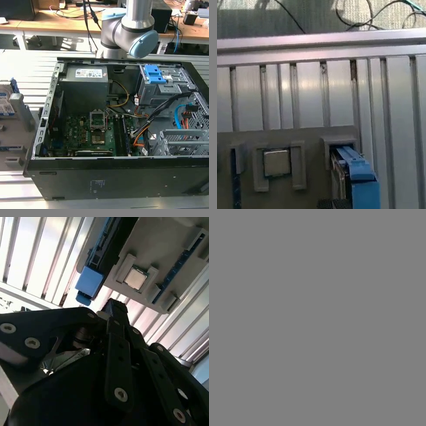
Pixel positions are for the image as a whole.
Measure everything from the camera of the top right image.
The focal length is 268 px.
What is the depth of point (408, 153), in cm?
35.5
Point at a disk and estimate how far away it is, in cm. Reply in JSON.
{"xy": [360, 189], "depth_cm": 19.2}
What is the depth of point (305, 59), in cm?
35.4
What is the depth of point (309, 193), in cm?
33.8
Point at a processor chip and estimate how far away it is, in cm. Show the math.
Location: (276, 162)
Endpoints: (276, 150), (277, 176)
Size in pixels = √((277 - 276)² + (176 - 150)²) = 26 px
Real size ≈ 3.3 cm
Depth = focal length · real size / size in pixels = 268 · 3.3 / 26 = 34.0 cm
